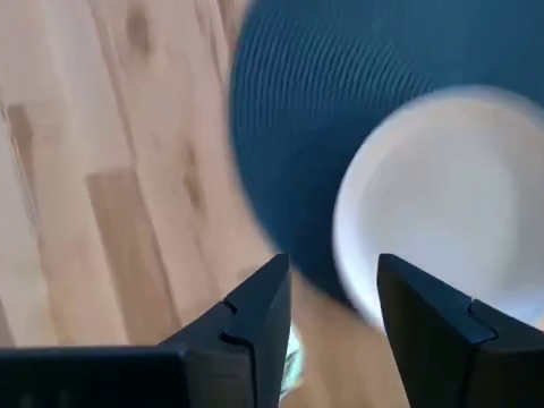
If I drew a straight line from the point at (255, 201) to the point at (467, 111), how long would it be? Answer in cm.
~17.7 centimetres
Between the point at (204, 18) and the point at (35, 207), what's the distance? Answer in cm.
~19.9 centimetres
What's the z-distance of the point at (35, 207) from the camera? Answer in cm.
~30.9 centimetres
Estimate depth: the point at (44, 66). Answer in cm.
~30.1 centimetres
